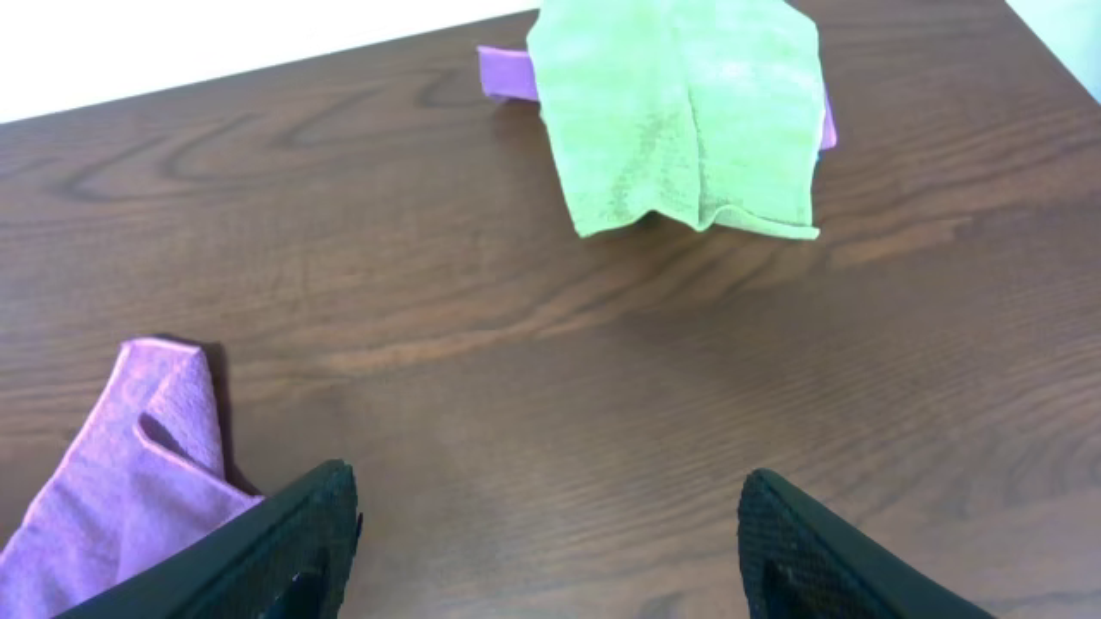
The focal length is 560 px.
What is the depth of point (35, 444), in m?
0.40
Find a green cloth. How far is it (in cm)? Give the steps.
Position in the image: (678, 79)
Edges: (544, 119), (823, 119)
Size in pixels = 823 - 544 = 279 px
Physical size ≈ 21.7 cm
Distance = focal length · physical size / size in pixels = 560 · 21.7 / 279 = 43.6 cm
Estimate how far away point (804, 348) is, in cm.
39.2
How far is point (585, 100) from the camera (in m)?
0.43
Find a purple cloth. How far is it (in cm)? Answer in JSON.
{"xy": [506, 67], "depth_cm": 45.8}
